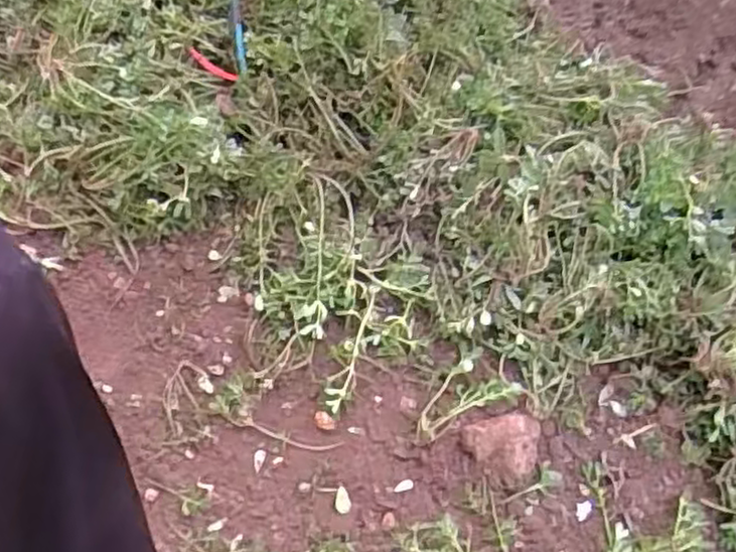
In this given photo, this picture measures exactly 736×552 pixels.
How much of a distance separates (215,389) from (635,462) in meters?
0.397

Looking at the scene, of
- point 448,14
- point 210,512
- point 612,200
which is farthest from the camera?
point 448,14

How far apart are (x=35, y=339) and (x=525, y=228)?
0.513 m

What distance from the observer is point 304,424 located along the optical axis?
27.17 inches

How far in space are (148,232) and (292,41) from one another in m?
0.252

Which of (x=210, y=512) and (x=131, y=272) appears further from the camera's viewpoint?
(x=131, y=272)

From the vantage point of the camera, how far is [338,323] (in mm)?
735

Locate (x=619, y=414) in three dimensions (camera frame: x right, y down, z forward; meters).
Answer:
(0.237, 0.131, 0.690)

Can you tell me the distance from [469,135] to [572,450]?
321 mm

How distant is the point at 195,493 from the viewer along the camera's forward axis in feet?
2.137

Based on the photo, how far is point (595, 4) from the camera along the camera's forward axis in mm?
995

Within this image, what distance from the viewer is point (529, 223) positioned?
684 millimetres

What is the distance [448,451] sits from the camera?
2.189 feet

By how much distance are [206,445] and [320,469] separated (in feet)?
0.357

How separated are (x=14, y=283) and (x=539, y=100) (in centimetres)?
64.6

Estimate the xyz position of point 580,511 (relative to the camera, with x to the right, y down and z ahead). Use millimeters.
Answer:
(190, 211, 655)

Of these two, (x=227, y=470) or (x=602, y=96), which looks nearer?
(x=227, y=470)

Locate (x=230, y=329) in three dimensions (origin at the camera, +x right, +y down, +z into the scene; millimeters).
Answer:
(-139, 54, 738)

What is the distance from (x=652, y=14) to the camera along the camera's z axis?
96.0cm

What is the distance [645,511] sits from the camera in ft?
2.111

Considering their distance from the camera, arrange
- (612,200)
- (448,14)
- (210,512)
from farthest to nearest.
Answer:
1. (448,14)
2. (612,200)
3. (210,512)

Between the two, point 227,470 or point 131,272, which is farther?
point 131,272

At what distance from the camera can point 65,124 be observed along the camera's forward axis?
80.6cm
